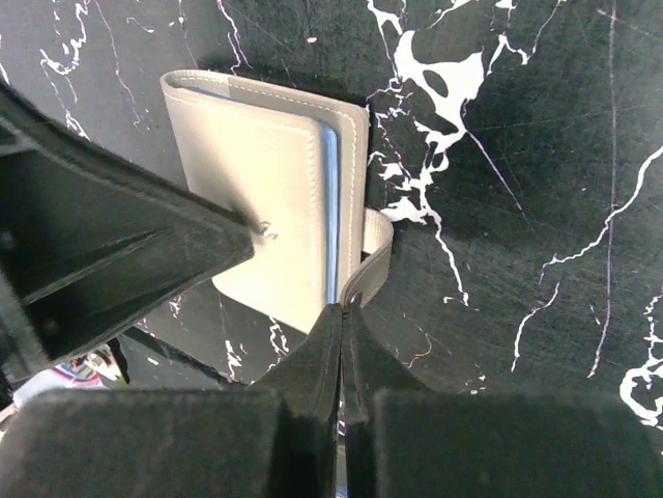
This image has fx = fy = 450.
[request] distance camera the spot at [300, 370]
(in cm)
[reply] 8.9 cm
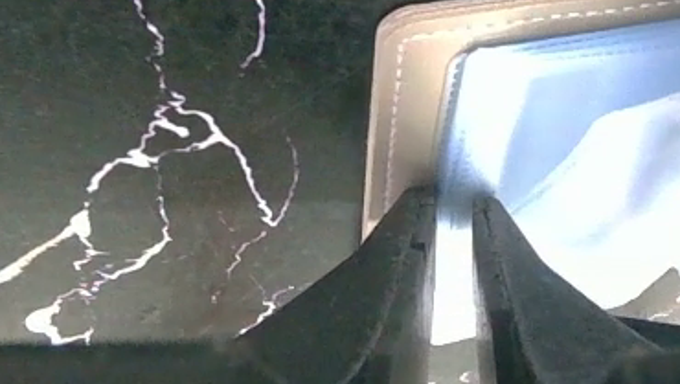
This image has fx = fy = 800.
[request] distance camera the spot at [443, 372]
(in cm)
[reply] 24.2 cm
